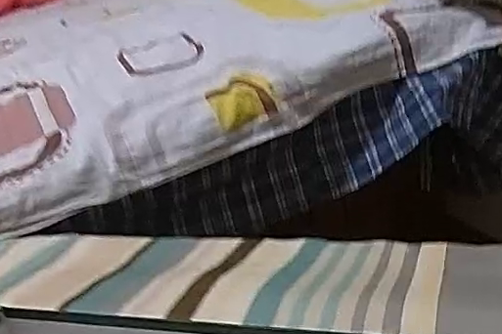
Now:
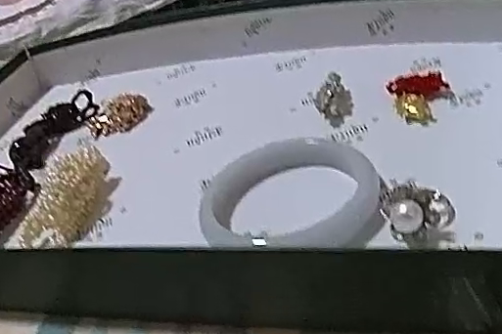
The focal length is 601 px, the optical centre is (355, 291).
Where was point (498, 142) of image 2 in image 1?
out of view
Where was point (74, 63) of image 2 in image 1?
out of view
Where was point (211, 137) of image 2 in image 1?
out of view
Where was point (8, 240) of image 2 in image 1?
out of view
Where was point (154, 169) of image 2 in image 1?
out of view
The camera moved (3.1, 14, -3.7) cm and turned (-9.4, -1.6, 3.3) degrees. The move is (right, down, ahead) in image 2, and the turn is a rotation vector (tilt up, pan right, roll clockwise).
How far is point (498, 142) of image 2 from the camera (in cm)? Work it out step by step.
Match in image 1: out of view, so can't triangulate
Depth by eye ≈ 24.0 cm
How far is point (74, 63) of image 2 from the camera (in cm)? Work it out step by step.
Match in image 1: out of view, so can't triangulate
Depth by eye ≈ 35.5 cm
